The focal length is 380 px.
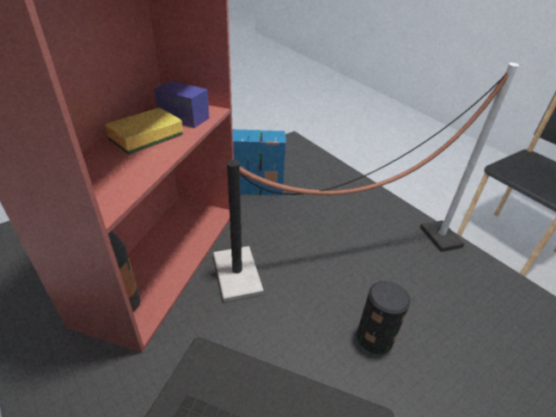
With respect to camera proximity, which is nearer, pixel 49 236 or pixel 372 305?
pixel 49 236

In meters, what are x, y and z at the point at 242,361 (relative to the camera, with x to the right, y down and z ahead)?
(-0.058, 0.251, 0.624)

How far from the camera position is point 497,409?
23.20 inches

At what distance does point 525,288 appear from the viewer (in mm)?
789

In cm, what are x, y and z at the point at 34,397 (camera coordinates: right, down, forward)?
(-36.7, 28.6, 57.8)

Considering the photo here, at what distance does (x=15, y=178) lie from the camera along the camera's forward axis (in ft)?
1.517

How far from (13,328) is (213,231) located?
40.6 centimetres

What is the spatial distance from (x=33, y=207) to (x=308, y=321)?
0.474 meters

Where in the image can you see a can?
(382,316)

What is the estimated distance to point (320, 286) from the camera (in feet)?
2.528

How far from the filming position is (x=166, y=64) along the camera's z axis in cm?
76.0

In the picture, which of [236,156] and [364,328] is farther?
[236,156]

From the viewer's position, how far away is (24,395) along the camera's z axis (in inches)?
22.84

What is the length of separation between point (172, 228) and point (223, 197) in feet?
0.453

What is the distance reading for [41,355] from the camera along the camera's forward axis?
63.1cm

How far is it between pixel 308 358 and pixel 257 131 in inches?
21.65

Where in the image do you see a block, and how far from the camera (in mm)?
(183, 102), 681 mm

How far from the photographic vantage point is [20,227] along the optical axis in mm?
524

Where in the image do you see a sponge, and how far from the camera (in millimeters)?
(143, 130), 628 millimeters
